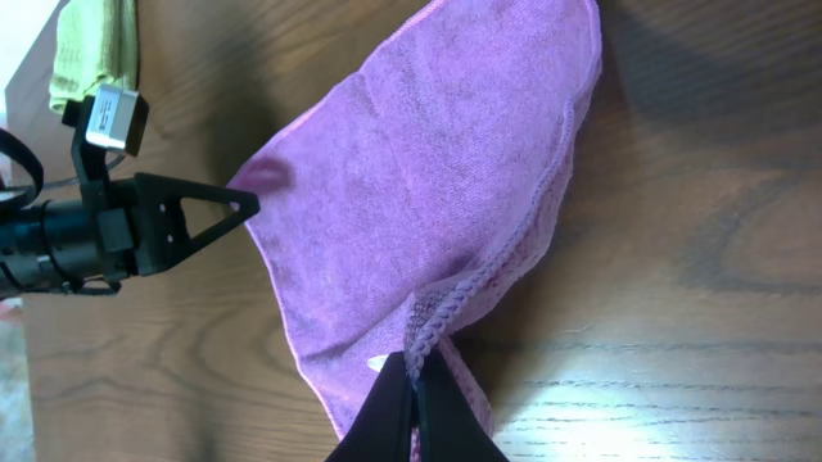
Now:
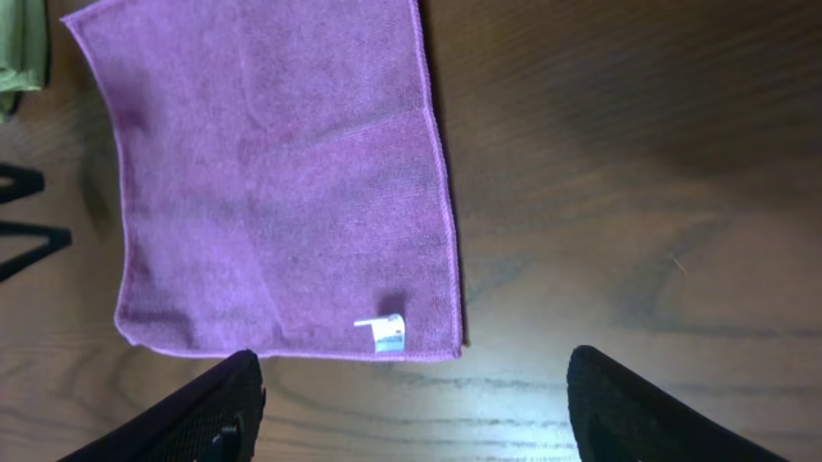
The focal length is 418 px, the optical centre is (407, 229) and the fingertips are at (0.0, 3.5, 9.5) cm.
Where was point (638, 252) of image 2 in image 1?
[704, 212]
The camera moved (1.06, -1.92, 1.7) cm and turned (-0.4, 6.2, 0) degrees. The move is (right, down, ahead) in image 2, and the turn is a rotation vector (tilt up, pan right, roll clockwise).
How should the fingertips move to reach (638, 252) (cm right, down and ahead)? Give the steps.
In image 1: (704, 212)
Lens distortion: small
Corrected for the turn = (704, 212) rotated by (0.4, -6.2, 0) degrees = (641, 210)
Shift in y = 210 − 252 = -42 px
Pixels from centre = 210 − 229 = -19 px
Depth = (focal length × move down − pixels from centre × move ahead) ÷ shift = (418 × (-1.92) − (-19) × 1.7) ÷ (-42) = (-802.56 − (-32.3)) ÷ (-42) = -770.26 ÷ (-42) = 18.3 cm
Right of the camera = (x − centre x) × depth ÷ focal length = (638 − 407) × 18.3 ÷ 418 = 10.1 cm
Down from the camera = (y − centre y) × depth ÷ focal length = (252 − 229) × 18.3 ÷ 418 = 1.0 cm
From the fingertips = (right, down, depth) − fingertips = (10.1, 1.0, 18.3) − (0.0, 3.5, 9.5) = (10.1, -2.5, 8.8) cm
Between the fingers? no
